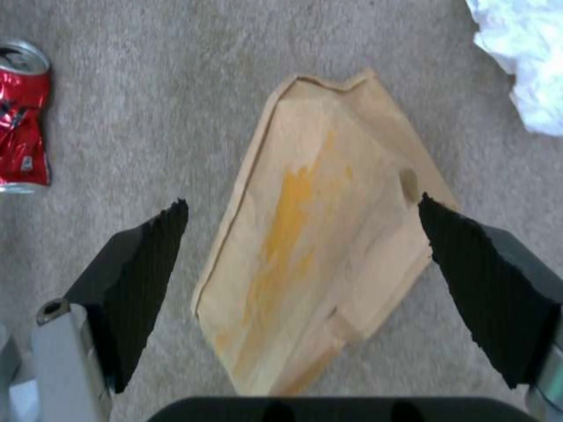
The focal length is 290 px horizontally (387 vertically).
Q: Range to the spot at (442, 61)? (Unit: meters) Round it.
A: 0.19 meters
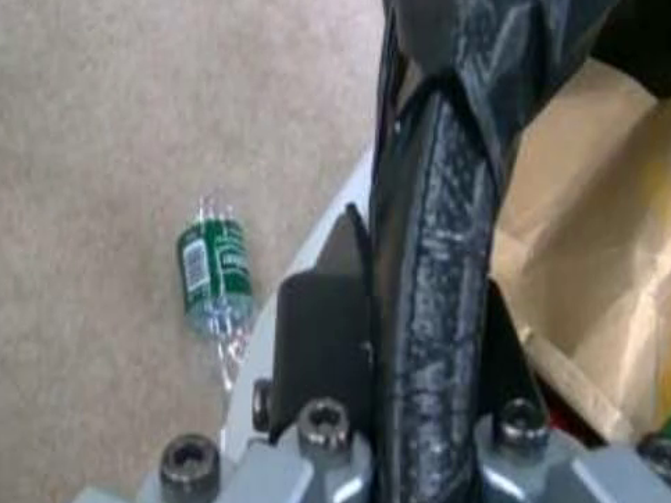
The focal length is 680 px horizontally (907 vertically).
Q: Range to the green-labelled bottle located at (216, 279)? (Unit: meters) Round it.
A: 0.56 meters
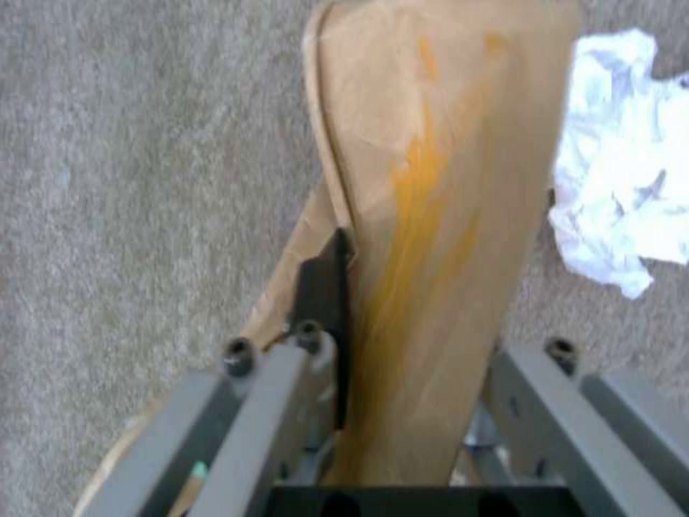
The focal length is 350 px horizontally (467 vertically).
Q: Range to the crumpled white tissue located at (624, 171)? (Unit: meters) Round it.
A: 0.14 meters
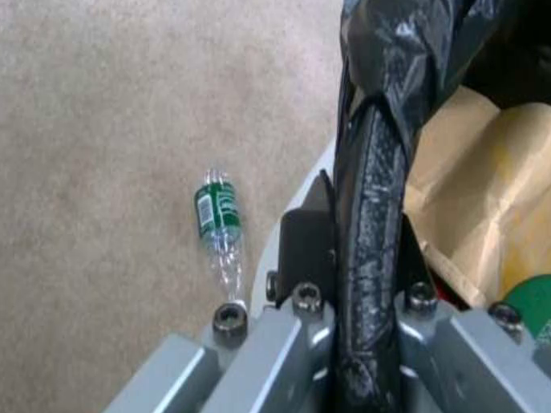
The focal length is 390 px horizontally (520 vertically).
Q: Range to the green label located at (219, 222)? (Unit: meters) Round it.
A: 0.55 meters
